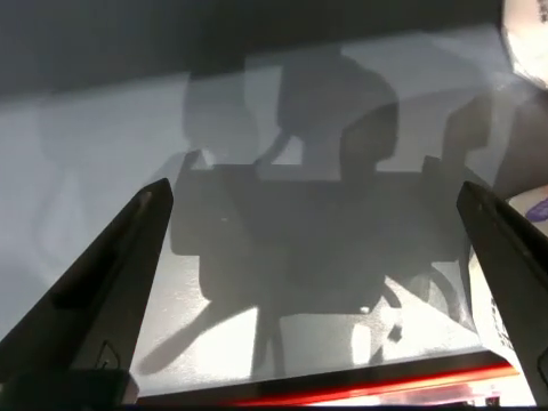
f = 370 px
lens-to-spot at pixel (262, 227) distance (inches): 6.3
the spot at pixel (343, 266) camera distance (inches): 6.3
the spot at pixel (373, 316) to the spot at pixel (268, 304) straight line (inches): 1.8
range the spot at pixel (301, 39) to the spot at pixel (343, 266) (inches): 3.8
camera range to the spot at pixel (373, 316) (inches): 6.3
